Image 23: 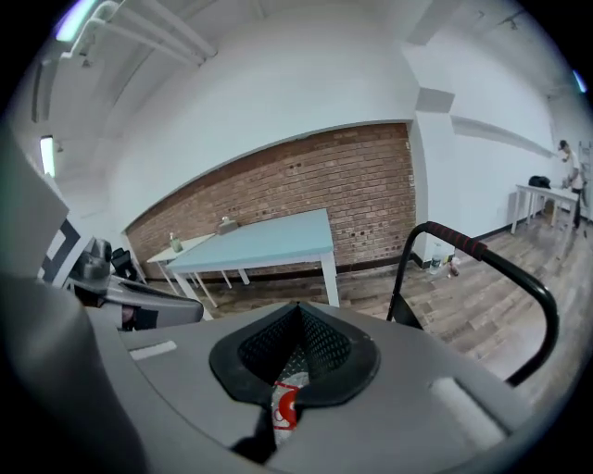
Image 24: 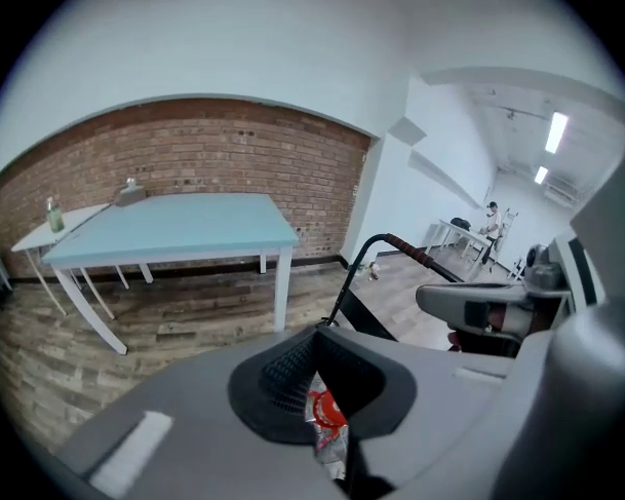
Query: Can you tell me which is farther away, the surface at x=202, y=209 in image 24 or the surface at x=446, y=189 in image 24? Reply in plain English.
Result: The surface at x=446, y=189 in image 24 is deeper.
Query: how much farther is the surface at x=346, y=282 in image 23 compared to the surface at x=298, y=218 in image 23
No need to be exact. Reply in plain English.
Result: Approximately 21 cm.
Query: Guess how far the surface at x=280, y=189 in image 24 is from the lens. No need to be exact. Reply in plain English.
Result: Estimated at 121 cm.
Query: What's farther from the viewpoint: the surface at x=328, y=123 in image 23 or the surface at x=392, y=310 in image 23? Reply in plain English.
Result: I'd go with the surface at x=328, y=123 in image 23.
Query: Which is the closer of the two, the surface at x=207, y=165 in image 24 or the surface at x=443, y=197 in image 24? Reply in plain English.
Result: The surface at x=207, y=165 in image 24 is nearer.
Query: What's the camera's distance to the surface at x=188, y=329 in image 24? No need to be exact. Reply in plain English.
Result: Its depth is about 82 cm.
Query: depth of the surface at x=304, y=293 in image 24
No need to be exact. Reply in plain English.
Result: About 135 cm.
